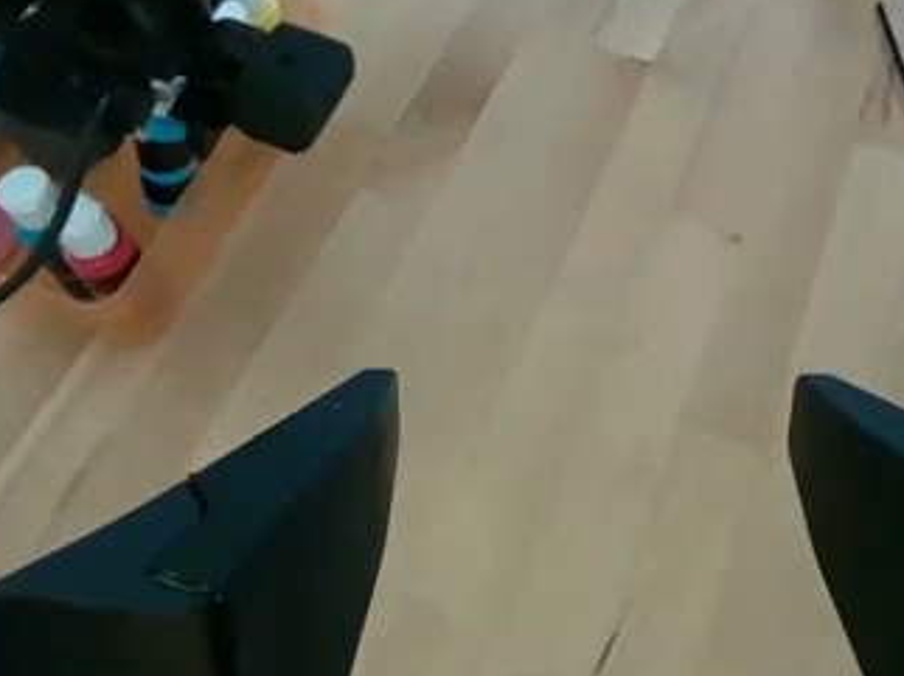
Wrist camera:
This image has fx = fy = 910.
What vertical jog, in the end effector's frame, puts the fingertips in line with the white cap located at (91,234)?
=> down by 0.090 m
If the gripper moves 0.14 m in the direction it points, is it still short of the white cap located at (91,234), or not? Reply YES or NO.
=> YES
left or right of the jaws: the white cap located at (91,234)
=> left
